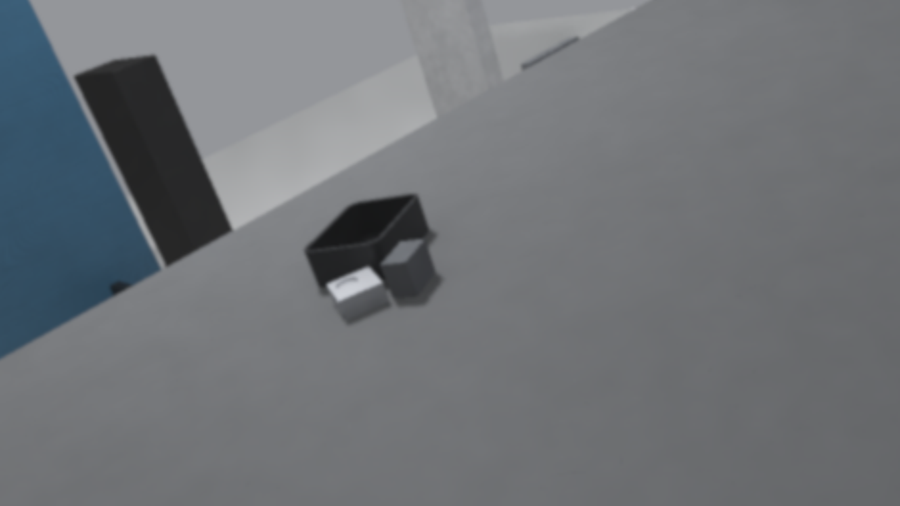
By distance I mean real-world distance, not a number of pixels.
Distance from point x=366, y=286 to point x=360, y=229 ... 23.5 cm
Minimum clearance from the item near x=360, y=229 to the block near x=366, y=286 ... 0.9 cm
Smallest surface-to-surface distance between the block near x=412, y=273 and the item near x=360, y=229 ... 2.8 cm
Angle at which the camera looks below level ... 22 deg
